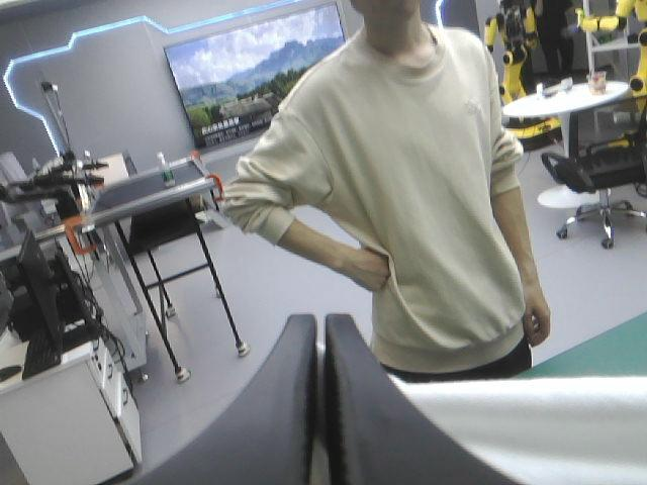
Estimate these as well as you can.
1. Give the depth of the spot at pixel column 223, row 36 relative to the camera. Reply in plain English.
Roughly 15 feet.
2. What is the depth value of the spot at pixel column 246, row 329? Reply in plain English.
It's 11 feet away.
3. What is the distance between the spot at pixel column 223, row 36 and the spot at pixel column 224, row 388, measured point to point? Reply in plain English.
It's about 10 feet.
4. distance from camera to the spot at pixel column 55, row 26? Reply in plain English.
Roughly 14 feet.
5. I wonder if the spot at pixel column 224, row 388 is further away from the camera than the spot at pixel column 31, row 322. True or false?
true
